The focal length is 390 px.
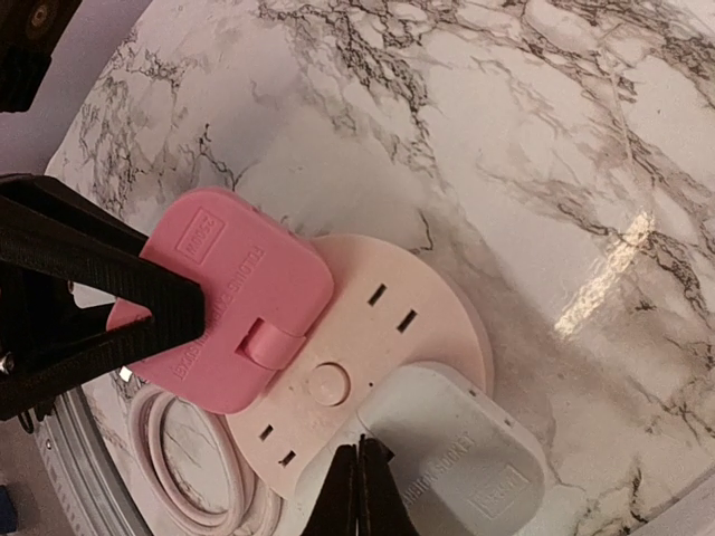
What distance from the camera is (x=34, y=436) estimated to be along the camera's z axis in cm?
29.4

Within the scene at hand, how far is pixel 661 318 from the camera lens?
0.334 ft

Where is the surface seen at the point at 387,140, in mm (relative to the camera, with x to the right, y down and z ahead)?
(17, -54, 159)

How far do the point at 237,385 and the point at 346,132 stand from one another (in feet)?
0.386

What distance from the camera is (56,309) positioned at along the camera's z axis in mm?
113

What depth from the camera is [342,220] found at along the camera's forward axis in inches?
6.41

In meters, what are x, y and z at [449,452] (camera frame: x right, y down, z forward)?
(0.025, 0.047, 0.087)

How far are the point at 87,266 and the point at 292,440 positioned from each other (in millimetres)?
87

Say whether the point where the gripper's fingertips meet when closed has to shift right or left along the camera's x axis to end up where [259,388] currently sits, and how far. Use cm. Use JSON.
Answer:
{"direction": "left", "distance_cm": 3.0}

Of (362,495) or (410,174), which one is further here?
(410,174)

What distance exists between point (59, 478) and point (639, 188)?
475 millimetres

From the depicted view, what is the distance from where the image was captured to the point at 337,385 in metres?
0.120

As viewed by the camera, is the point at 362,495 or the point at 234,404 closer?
the point at 362,495

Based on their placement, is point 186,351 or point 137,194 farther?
point 137,194

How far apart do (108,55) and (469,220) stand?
17.62 inches

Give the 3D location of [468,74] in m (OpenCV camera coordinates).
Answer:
(0.052, -0.082, 0.147)

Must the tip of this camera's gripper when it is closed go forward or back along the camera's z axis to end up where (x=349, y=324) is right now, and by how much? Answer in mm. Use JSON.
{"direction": "forward", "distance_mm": 29}

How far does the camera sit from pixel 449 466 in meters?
0.086

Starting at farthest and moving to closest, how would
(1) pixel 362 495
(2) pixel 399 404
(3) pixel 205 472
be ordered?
(3) pixel 205 472, (2) pixel 399 404, (1) pixel 362 495

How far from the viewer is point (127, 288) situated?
9.2 centimetres

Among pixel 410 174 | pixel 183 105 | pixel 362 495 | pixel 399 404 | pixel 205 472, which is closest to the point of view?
pixel 362 495

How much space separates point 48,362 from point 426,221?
0.458 feet

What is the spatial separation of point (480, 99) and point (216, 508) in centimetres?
23.7

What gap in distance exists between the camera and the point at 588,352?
0.113 meters

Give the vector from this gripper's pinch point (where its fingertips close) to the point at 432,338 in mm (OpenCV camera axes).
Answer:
(24, -30, 17)

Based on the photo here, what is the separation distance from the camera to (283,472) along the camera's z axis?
124 millimetres

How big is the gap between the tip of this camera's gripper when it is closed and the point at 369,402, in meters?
0.017
